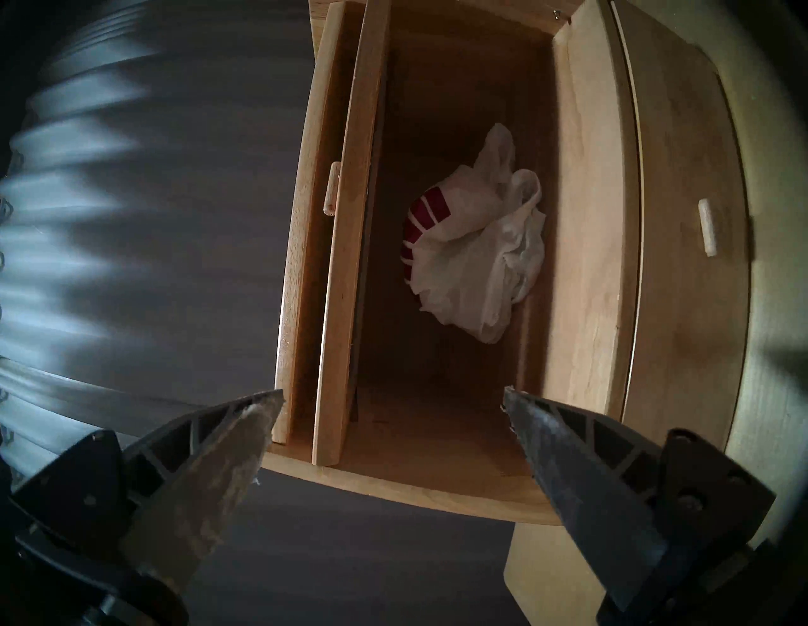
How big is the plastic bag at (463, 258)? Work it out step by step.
True size ≈ 15.7 cm
Edges: (431, 312), (518, 170)
Size in pixels = sqrt((518 - 431)^2 + (312 - 170)^2) = 167 px
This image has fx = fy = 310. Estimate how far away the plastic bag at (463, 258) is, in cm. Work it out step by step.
Depth = focal length * true size / size in pixels = 310 * 15.7 / 167 = 29.1 cm
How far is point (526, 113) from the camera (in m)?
0.280
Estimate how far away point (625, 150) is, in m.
0.165
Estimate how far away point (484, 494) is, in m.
0.183
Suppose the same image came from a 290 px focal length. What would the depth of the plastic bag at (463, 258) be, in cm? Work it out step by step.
Depth = focal length * true size / size in pixels = 290 * 15.7 / 167 = 27.3 cm
